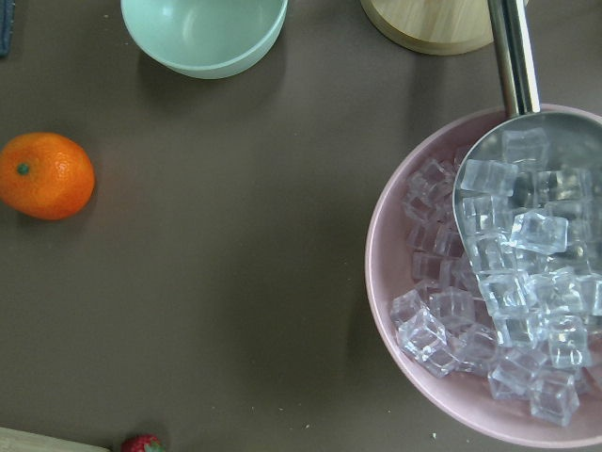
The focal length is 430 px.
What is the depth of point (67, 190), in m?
0.348
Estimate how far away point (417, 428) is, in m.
0.340
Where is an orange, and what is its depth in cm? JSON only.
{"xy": [47, 171], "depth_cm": 33.7}
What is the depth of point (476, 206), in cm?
27.0
